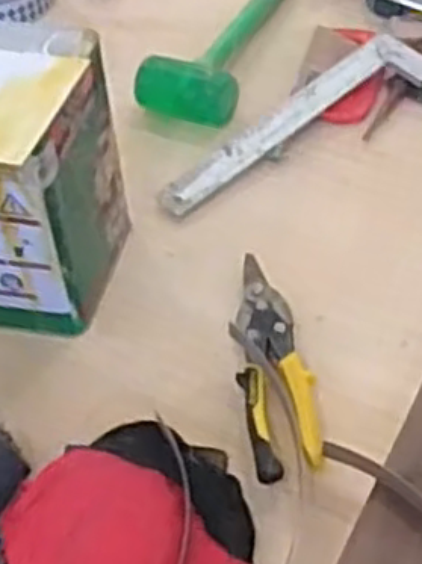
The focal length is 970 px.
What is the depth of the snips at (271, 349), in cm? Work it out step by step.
Edges: (246, 255), (316, 469)
Physical size ≈ 18.8 cm
Size in the image = sqrt((316 - 246)^2 + (469 - 255)^2) = 225 px
Distance from the camera = focal length * physical size / size in the image = 970 * 18.8 / 225 = 81.0 cm
